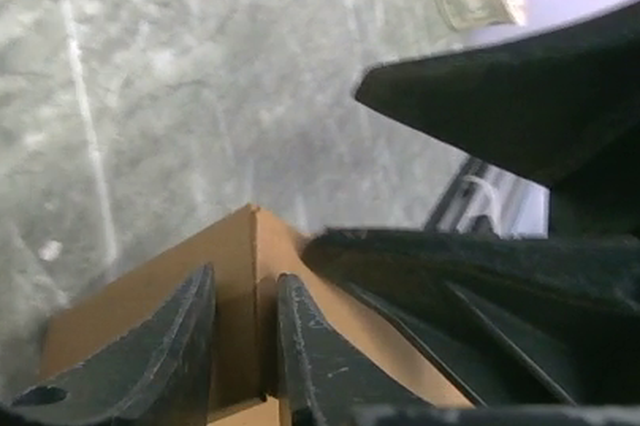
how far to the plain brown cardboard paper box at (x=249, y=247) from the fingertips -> 0.9 cm
